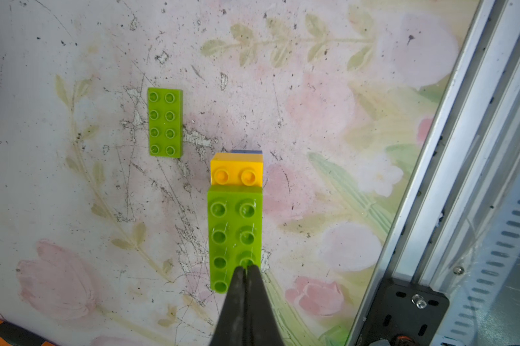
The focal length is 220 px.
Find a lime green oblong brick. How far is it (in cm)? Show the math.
Position in the image: (233, 235)
Opposite edges: (209, 239), (261, 239)
Size in pixels = 261 − 209 = 52 px
Actual size ≈ 2.9 cm
Distance from the camera = focal length × actual size / size in pixels = 220 × 2.9 / 52 = 12.3 cm
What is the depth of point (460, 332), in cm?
23.5
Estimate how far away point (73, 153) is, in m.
0.245
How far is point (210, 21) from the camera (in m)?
0.206
